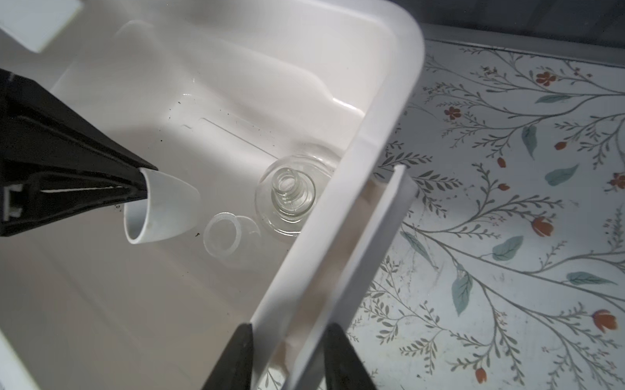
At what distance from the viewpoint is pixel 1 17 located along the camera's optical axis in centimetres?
7.2

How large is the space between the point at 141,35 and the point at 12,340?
27.9cm

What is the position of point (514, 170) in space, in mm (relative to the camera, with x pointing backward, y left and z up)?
(-268, -191, 23)

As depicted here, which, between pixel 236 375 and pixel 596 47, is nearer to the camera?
pixel 236 375

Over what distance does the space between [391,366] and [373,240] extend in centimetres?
18.9

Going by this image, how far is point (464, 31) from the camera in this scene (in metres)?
0.325

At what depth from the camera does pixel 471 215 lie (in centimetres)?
26.2

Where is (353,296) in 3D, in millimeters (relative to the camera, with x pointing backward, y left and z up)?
(-104, -15, -37)

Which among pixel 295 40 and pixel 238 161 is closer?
pixel 295 40

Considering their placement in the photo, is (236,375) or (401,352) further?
(401,352)

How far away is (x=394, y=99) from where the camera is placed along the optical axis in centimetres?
11.6

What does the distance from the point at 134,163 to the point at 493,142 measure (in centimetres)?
31.8

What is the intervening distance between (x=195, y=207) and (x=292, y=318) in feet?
0.379

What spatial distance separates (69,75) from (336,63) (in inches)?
10.49

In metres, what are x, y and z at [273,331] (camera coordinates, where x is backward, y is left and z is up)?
(-0.096, 0.015, -0.047)

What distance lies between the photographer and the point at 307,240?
10.4 centimetres

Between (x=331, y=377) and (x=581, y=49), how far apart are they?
39.5 centimetres

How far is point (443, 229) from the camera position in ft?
0.862

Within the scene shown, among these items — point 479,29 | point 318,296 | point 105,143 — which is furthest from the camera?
point 479,29

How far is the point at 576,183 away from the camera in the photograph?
0.258 m

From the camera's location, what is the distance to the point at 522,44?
0.307 meters

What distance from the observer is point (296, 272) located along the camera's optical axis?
0.101 metres

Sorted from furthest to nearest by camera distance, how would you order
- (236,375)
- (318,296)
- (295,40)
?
(295,40) → (318,296) → (236,375)
